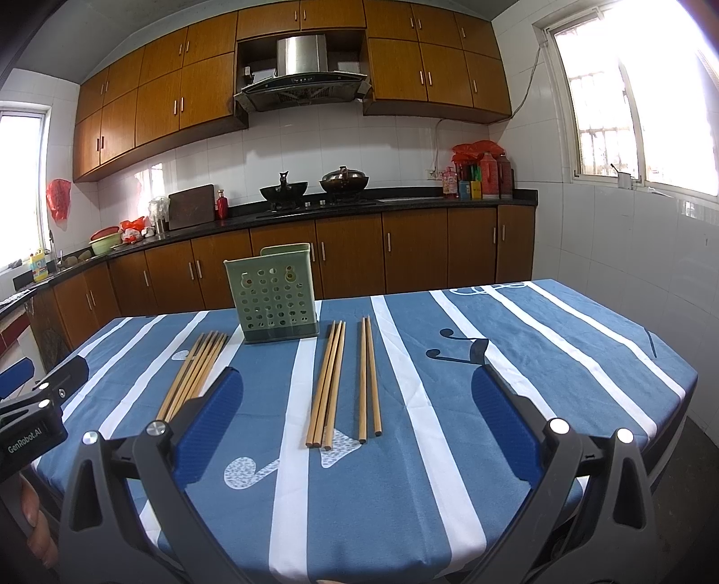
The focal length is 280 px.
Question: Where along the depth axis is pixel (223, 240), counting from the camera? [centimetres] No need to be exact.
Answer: 143 centimetres

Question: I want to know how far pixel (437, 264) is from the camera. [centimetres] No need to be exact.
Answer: 168 centimetres

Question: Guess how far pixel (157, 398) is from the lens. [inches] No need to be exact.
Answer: 11 inches

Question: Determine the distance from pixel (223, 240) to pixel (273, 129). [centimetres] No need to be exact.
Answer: 99 centimetres

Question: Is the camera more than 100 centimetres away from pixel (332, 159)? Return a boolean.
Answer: true

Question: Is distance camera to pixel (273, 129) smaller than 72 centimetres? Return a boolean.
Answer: false

